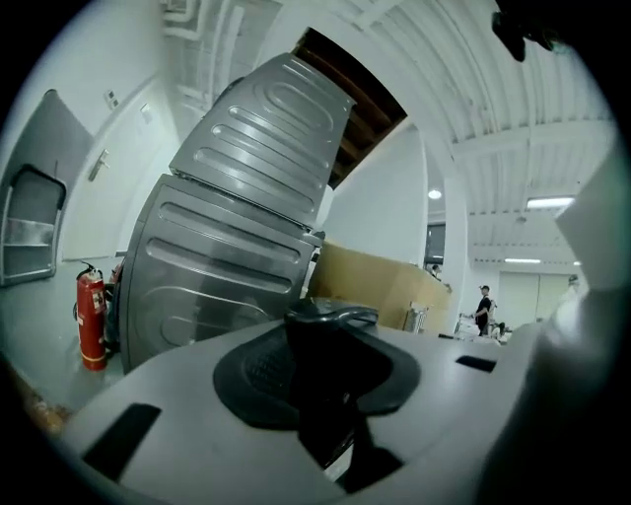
Seen from the camera, point (x=221, y=192) lies at a depth of 342 mm.
A string stretched from point (x=221, y=192) to point (x=403, y=145) would measure 1737 mm.
Comparing point (x=260, y=267) with point (x=364, y=191), the object at greater depth is point (x=364, y=191).
